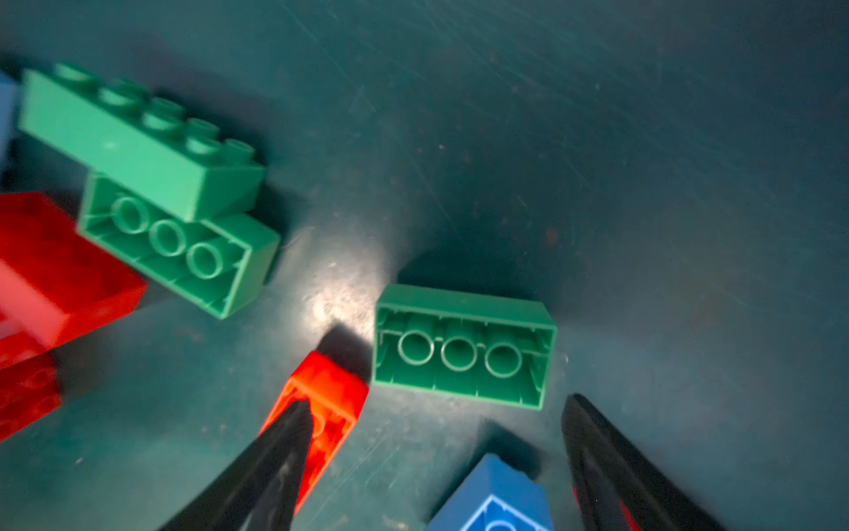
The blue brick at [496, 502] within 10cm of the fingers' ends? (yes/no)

yes

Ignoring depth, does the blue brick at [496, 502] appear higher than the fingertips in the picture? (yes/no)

No.

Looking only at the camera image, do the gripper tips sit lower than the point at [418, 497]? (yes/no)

No.

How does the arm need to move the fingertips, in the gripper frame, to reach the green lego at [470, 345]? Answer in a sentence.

I'd say 1.8cm to the right, 0.8cm up and 2.2cm forward.

